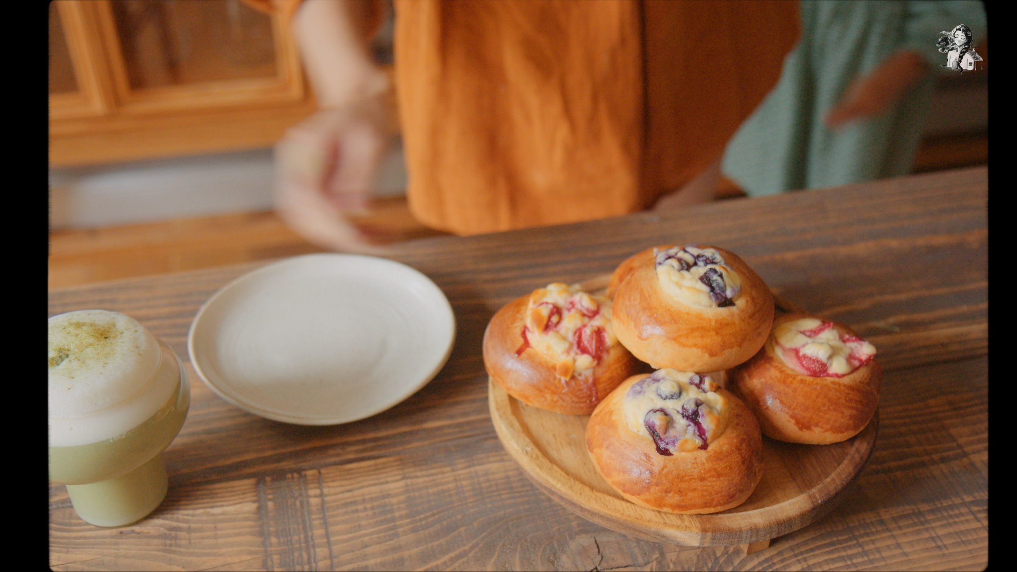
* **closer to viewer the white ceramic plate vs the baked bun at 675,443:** the baked bun
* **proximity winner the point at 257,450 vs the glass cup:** the glass cup
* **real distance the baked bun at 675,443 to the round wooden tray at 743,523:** 0.06 metres
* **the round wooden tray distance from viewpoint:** 0.58 metres
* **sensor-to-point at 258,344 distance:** 0.75 metres
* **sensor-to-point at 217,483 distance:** 0.65 metres
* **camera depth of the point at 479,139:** 1.03 metres
